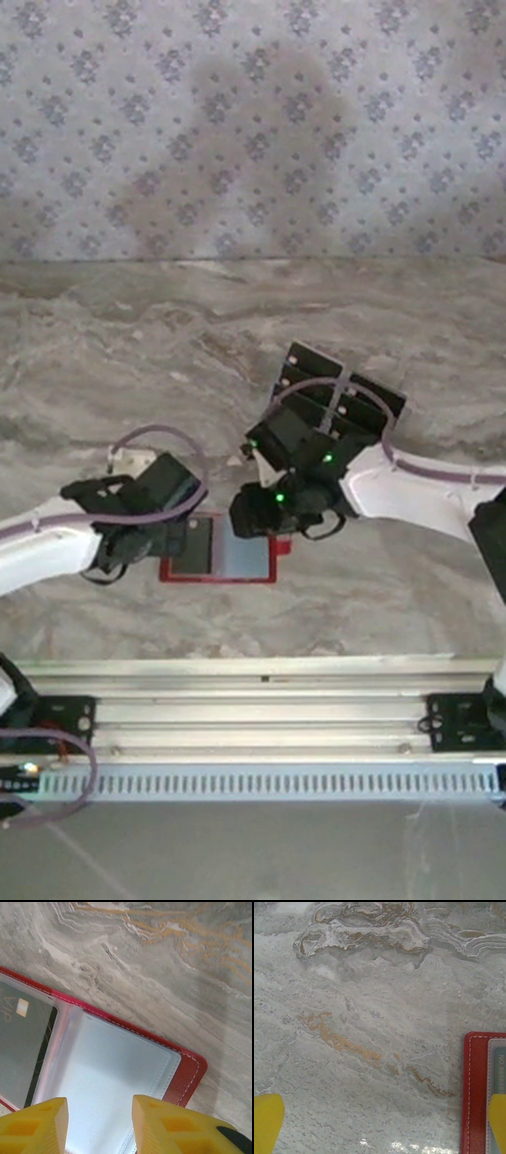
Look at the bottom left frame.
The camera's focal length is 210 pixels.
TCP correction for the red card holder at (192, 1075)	right by 49 millimeters, up by 2 millimeters
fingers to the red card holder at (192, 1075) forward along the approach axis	19 millimeters
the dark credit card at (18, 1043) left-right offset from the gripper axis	left by 62 millimeters
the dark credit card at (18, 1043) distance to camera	157 millimeters
